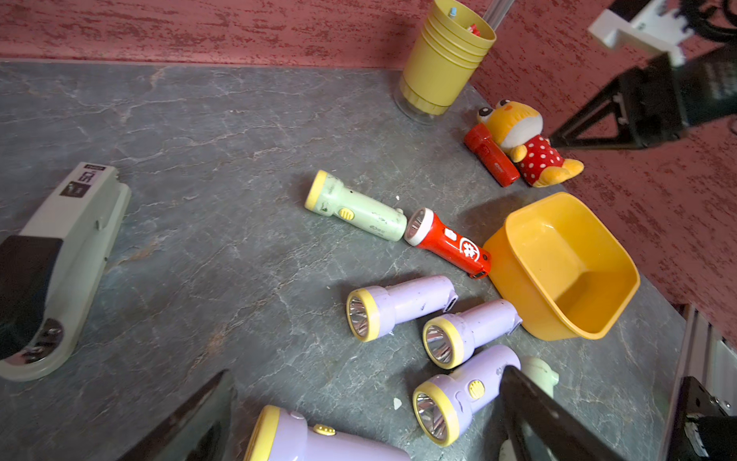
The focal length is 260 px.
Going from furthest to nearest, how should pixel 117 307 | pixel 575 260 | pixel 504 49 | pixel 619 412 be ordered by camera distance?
pixel 504 49 → pixel 575 260 → pixel 619 412 → pixel 117 307

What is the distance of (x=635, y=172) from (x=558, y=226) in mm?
255

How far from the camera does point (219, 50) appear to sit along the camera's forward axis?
0.403 m

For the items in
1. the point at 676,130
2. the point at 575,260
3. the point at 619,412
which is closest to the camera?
the point at 676,130

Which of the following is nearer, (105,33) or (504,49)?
(105,33)

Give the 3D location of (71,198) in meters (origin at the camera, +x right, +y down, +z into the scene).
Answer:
(-0.220, -0.022, 0.196)

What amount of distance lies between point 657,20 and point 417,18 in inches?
16.33

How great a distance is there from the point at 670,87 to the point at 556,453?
1.018ft

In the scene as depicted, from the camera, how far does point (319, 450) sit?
0.180 metres

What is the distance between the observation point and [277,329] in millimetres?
242

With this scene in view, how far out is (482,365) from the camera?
0.260 m

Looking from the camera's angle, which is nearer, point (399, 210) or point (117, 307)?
point (117, 307)

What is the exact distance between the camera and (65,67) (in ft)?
0.970

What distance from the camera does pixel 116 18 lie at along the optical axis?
1.038ft

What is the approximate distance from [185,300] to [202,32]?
0.358 m

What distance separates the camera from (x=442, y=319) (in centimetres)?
26.8

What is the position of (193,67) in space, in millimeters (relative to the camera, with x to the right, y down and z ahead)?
(-242, -212, 367)

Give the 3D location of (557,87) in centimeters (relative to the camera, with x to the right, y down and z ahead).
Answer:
(44.0, -31.1, 61.9)

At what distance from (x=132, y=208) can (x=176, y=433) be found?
259mm

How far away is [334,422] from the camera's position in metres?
0.223

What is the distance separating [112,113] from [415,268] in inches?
14.97

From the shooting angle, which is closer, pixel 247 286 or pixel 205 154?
pixel 247 286

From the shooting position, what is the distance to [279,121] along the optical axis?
37.7cm
